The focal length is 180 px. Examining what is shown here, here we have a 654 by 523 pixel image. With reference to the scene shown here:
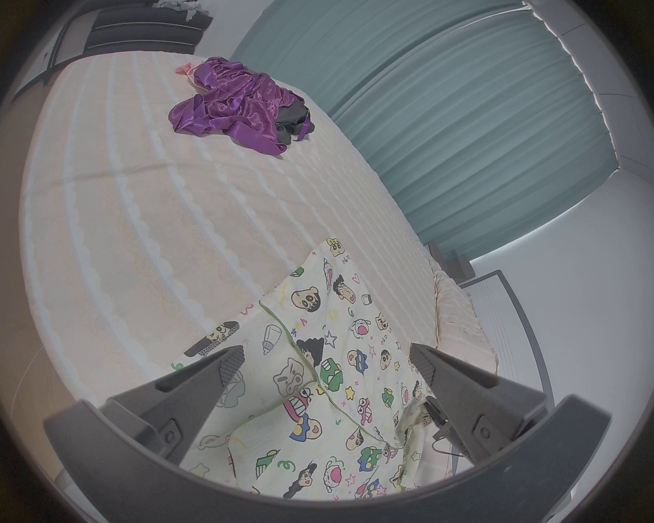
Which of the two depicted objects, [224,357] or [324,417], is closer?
[224,357]

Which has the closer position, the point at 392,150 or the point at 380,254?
the point at 380,254

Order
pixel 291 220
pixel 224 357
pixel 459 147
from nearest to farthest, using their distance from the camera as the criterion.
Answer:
pixel 224 357 → pixel 291 220 → pixel 459 147

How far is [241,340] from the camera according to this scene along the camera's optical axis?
0.177 m

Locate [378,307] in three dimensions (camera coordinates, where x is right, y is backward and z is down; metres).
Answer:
(0.127, -0.406, 0.111)

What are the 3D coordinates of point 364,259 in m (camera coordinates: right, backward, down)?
(0.103, -0.458, -0.004)

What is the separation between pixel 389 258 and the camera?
0.590m

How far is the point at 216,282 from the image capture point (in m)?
0.192

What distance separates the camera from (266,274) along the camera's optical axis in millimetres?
245

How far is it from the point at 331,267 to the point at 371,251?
0.212m

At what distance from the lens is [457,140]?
0.948 metres

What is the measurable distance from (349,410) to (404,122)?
1.627 metres

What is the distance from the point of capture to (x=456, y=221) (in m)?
1.282

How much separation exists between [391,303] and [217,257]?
16.97 inches

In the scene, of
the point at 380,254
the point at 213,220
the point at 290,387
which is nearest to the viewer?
the point at 290,387

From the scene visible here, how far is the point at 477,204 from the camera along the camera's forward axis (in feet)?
3.704

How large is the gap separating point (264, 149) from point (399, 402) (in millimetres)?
642

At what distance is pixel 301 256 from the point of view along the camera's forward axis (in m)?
0.307

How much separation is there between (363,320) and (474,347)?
676 millimetres

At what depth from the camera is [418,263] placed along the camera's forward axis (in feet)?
2.835

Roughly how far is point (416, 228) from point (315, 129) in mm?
1191

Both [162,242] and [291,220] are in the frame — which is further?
[291,220]

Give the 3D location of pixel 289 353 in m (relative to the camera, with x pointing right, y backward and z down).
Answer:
(-0.046, -0.209, 0.118)
